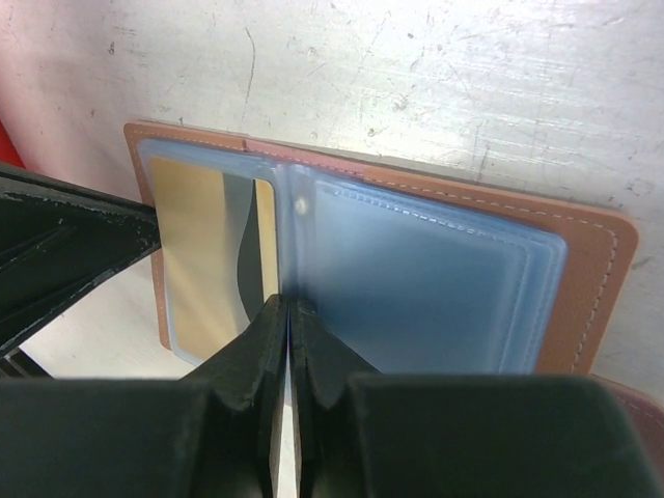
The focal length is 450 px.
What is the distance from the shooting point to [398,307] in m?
0.122

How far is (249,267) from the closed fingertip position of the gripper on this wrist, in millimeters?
17

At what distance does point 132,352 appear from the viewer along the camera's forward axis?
10.06 inches

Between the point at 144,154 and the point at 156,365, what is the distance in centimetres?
13.5

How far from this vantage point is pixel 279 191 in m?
0.131

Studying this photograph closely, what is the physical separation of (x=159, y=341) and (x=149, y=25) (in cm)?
15.4

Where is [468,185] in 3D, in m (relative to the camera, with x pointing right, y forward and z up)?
(0.031, 0.105, 0.015)

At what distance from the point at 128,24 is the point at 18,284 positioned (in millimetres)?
94

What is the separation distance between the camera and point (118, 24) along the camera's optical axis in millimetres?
145

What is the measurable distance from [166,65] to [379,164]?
0.263 ft

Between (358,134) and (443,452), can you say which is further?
(358,134)

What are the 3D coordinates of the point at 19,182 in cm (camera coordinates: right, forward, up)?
(-10.0, 13.5, 2.1)

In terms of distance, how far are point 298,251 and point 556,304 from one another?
0.070 m

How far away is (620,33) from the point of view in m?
0.081

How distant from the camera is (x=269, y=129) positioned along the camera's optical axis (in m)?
0.130

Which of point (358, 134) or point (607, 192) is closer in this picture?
point (607, 192)

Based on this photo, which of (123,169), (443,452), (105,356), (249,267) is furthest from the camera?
(105,356)

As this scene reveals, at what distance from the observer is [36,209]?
0.136m

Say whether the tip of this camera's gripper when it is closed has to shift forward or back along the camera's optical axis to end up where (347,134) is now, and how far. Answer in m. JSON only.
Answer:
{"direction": "back", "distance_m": 0.031}

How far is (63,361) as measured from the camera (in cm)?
34.3

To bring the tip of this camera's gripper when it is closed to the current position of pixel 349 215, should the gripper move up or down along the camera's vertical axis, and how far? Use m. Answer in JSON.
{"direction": "up", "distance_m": 0.027}

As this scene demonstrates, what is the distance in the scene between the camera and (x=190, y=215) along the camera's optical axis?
0.155 metres

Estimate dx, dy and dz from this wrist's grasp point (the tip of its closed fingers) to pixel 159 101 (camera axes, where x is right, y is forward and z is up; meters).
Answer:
(-0.045, 0.002, 0.069)

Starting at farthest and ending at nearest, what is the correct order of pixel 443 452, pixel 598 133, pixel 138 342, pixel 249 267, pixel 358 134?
pixel 138 342 > pixel 249 267 > pixel 358 134 > pixel 598 133 > pixel 443 452

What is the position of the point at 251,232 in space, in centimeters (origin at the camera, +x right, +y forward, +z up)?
(-2.6, 14.3, 0.5)

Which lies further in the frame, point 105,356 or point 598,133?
point 105,356

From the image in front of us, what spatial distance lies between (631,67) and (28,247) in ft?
0.538
